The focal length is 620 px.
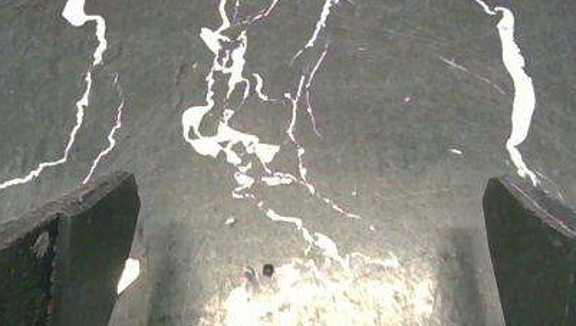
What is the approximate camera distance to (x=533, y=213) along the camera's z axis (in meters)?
0.110

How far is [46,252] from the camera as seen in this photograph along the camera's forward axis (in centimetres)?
10.7

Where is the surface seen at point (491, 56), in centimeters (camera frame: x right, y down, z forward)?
(6.6, -3.4, 19.5)

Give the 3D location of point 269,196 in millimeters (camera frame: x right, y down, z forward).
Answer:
(-5, 9, 185)

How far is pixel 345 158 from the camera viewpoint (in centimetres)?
18.7

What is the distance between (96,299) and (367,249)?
0.254ft

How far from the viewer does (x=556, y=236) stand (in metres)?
0.099

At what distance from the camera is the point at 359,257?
0.177 m

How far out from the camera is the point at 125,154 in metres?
0.192

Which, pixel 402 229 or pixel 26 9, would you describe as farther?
pixel 26 9

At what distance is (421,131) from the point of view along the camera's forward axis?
7.41 inches

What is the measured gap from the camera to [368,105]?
19.2 centimetres

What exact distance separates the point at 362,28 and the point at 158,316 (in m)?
0.108

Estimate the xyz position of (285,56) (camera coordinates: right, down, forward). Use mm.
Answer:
(-1, -34, 200)

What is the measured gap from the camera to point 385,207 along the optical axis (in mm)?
181

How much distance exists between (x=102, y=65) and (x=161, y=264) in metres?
0.068

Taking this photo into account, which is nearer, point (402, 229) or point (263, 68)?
point (402, 229)

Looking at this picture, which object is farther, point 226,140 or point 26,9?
point 26,9

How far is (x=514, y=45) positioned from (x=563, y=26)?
1.9 centimetres

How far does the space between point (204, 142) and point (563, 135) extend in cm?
11.0
